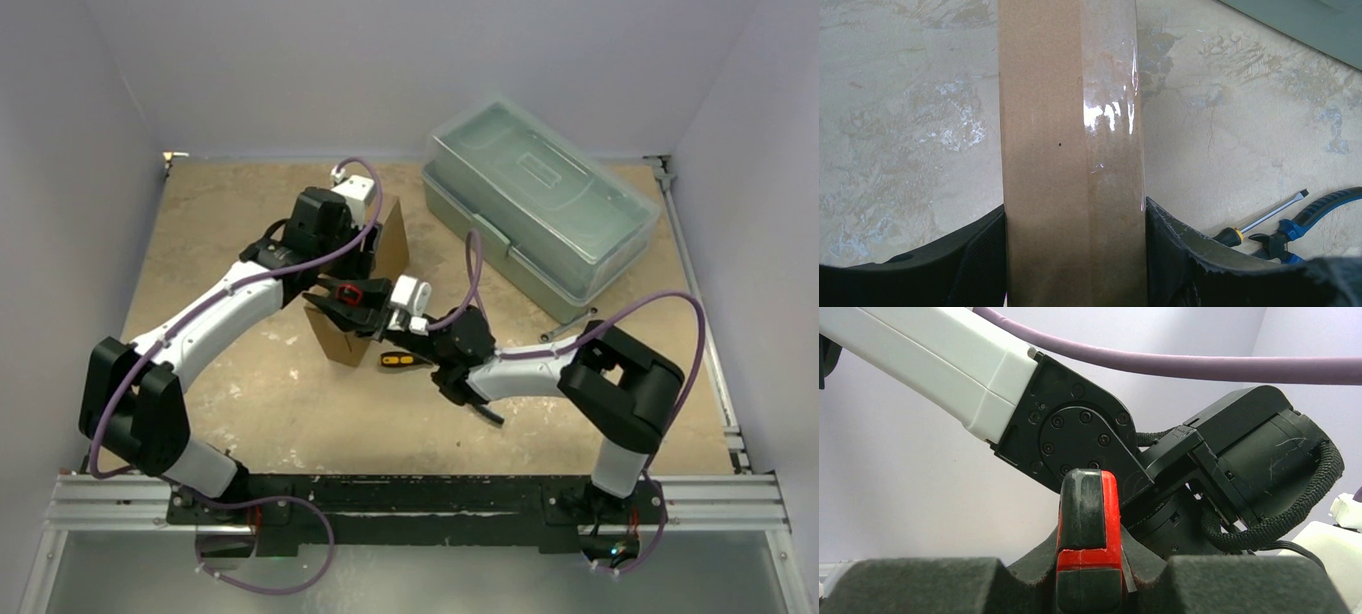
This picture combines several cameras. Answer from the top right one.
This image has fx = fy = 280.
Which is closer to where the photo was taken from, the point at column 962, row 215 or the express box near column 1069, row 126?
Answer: The express box near column 1069, row 126.
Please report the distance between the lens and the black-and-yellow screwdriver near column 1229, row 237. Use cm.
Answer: 28.9 cm.
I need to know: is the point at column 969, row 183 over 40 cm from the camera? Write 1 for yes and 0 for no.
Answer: 0
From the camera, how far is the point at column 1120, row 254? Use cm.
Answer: 11.3 cm.
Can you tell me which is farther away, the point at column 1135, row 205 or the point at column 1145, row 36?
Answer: The point at column 1145, row 36.
